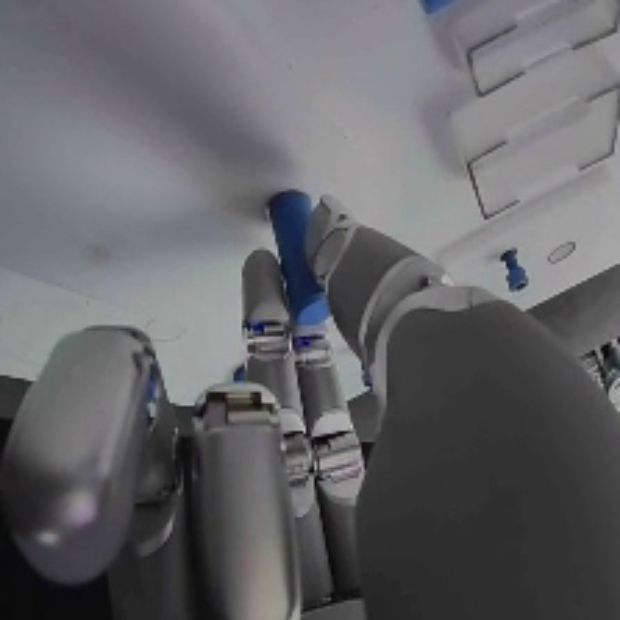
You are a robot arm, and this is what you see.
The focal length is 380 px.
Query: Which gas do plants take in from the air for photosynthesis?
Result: Carbon dioxide
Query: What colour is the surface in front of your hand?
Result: White or pale grey
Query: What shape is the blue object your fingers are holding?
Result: A cylinder
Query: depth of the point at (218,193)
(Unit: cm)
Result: 14.2 cm
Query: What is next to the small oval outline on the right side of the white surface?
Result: A small blue peg-like object
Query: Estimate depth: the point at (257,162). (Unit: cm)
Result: 13.5 cm
